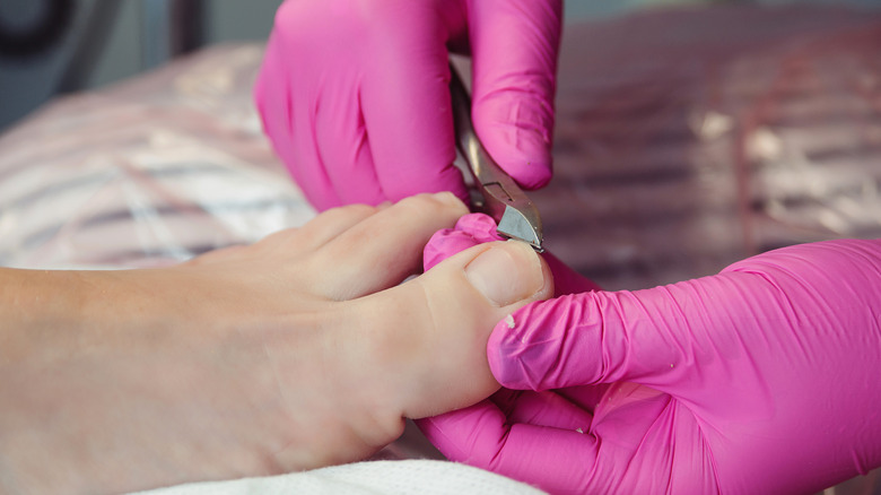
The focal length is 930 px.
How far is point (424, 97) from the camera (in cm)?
25.2
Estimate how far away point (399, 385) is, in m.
0.203
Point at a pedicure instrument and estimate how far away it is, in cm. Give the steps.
Pixel: (493, 177)
Edge pixels: (450, 67), (535, 250)
Span in pixels = sqrt((535 - 450)^2 + (250 - 67)^2) = 202 px
Real span ≈ 5.0 cm
Depth = focal length * real span / span in pixels = 930 * 5.0 / 202 = 23.0 cm
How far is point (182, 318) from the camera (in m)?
0.200
